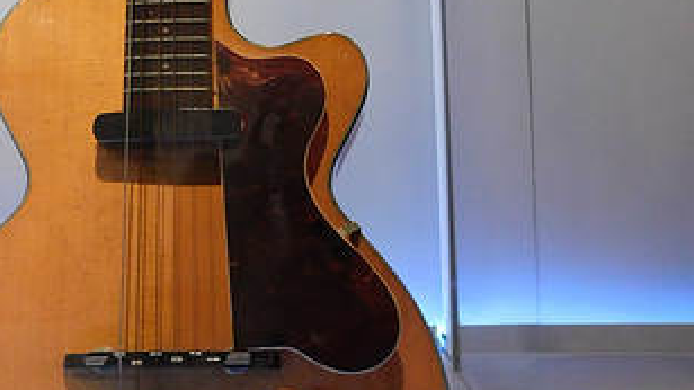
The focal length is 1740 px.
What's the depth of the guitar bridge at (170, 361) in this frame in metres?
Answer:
1.3 m.
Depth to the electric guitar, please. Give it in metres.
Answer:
1.3 m.
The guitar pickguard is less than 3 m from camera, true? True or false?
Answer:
True.
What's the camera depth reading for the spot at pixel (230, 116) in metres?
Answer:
1.3 m.
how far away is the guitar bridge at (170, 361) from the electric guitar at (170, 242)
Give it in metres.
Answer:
0.1 m.
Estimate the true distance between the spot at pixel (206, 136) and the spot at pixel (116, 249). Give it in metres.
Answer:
0.1 m.
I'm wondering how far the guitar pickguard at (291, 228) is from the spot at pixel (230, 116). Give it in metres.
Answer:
0.1 m.
